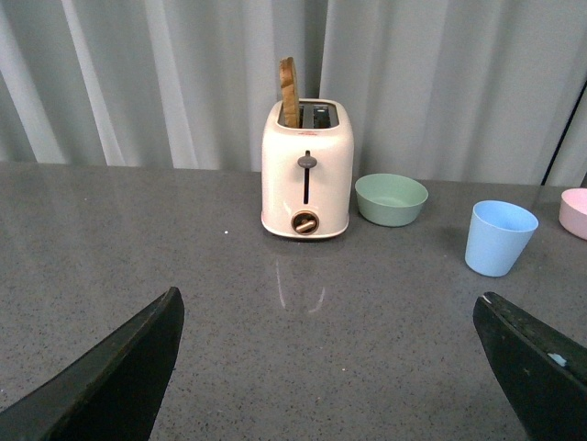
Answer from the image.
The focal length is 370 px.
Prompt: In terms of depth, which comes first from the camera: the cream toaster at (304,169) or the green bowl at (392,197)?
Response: the cream toaster

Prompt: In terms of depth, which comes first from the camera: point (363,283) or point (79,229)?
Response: point (363,283)

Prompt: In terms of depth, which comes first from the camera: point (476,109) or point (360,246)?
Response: point (360,246)

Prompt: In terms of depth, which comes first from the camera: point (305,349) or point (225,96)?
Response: point (305,349)

